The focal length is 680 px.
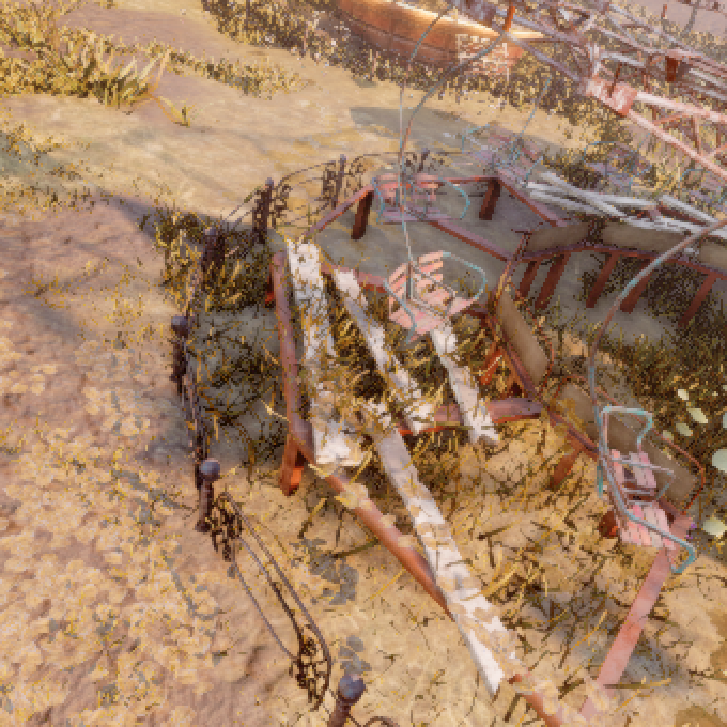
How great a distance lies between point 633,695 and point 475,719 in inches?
48.0

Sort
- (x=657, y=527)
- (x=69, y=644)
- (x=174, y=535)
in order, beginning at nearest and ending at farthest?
(x=69, y=644) < (x=657, y=527) < (x=174, y=535)

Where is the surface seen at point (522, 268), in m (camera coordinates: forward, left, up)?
(12.75, -2.94, 1.69)

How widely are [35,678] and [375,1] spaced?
2307cm

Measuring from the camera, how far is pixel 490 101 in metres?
20.1

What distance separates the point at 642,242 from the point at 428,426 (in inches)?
263

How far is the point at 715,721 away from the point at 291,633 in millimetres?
3387

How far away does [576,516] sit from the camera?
6.69m

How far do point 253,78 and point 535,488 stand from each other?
12759mm

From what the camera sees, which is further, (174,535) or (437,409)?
(437,409)

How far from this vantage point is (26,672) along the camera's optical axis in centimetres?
425

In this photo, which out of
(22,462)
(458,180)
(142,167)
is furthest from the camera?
(458,180)

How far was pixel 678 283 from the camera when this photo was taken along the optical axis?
13.2 m

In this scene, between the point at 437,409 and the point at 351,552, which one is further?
the point at 437,409

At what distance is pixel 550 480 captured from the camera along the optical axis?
21.9 ft

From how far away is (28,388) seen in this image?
6442mm

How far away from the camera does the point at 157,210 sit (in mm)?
9253

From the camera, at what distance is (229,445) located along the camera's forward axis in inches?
243

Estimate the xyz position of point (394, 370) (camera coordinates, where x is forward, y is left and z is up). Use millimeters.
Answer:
(6576, -303, -100)

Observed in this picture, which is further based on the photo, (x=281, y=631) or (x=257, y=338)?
(x=257, y=338)

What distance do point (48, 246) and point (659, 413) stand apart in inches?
304

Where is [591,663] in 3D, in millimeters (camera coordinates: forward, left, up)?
(5299, -1834, -2430)

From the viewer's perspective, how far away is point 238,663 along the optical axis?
4635 mm
